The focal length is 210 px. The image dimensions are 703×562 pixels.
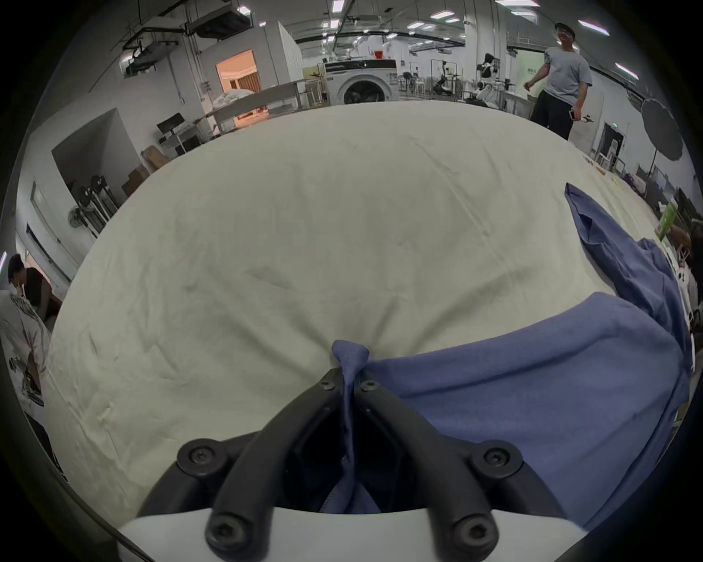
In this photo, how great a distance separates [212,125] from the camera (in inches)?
150.95
